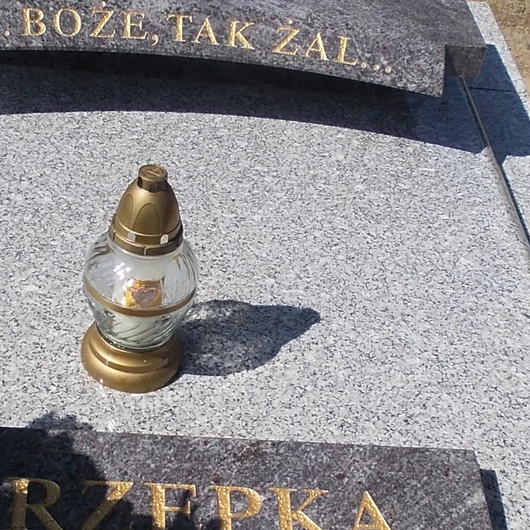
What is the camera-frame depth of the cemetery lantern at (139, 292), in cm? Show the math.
Opposite edges: (145, 164), (136, 393)
Actual size parallel to the image plane: about 24.4 cm
Size in pixels = sqrt((145 - 136)^2 + (393 - 164)^2) = 229 px
Focal length: about 1100 px
Depth = focal length * actual size / size in pixels = 1100 * 24.4 / 229 = 117.2 cm
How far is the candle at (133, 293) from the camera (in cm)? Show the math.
Opposite edges: (153, 164), (127, 392)
Actual size parallel to the image plane: about 24.5 cm
Size in pixels = sqrt((153 - 127)^2 + (392 - 164)^2) = 229 px
Depth = focal length * actual size / size in pixels = 1100 * 24.5 / 229 = 117.7 cm
